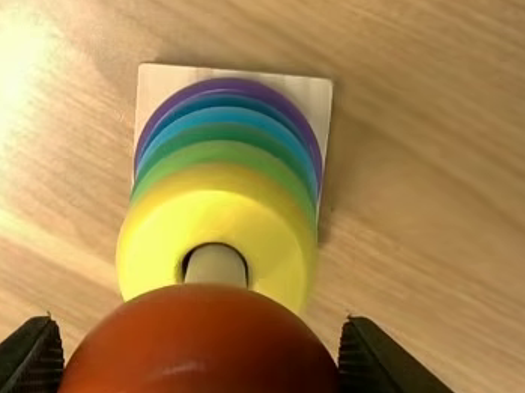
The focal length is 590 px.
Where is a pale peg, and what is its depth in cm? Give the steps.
Position in the image: (217, 267)
Opposite edges: (186, 261), (247, 267)
Span in pixels = √((247 - 186)² + (267 - 261)²) = 61 px
True span ≈ 1.5 cm
Depth = focal length × true span / span in pixels = 590 × 1.5 / 61 = 14.5 cm
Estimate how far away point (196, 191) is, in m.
0.147
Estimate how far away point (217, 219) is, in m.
0.147
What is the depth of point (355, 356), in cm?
8.4
